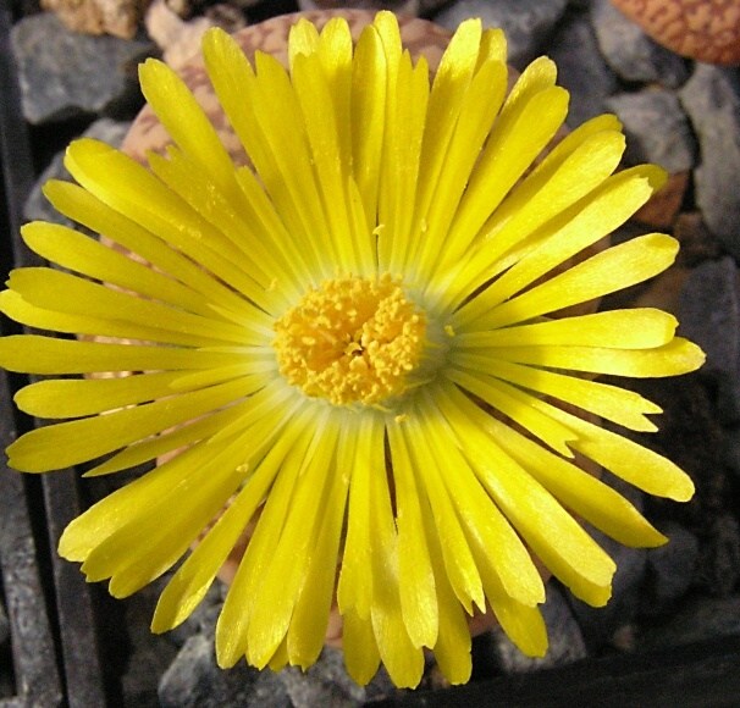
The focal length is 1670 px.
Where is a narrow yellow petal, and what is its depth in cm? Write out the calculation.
Location: (263, 538)
Opposite edges: (221, 665), (307, 407)
Span in the image = sqrt((307 - 221)^2 + (665 - 407)^2) = 272 px
True span: about 1.3 cm
Distance = focal length * true span / span in the image = 1670 * 1.3 / 272 = 8.0 cm
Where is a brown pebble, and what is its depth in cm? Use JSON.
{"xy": [664, 203], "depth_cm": 10.3}
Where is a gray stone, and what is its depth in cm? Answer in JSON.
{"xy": [73, 71], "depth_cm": 10.6}
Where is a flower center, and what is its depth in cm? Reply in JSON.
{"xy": [352, 341], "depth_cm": 7.9}
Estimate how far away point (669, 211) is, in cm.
10.4
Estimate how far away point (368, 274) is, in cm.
8.2
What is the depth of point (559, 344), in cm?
7.7
